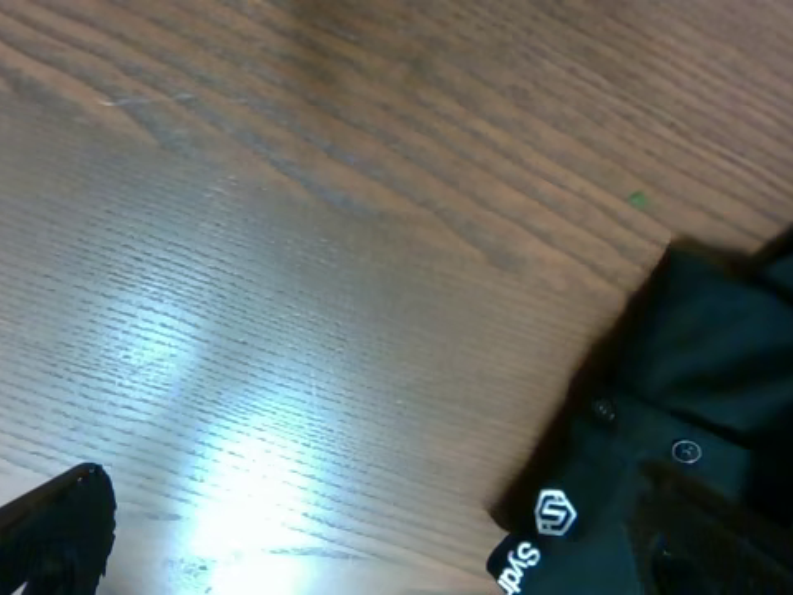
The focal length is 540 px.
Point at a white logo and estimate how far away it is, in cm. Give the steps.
Pixel: (554, 513)
Edges: (555, 490), (555, 536)
Span in the image = 536 - 490 = 46 px
True span: about 2.4 cm
Depth = focal length * true span / span in the image = 540 * 2.4 / 46 = 28.2 cm
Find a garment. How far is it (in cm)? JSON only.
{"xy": [726, 380], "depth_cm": 25.9}
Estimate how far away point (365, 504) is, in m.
0.297
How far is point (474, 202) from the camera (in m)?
0.255
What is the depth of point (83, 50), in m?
0.218
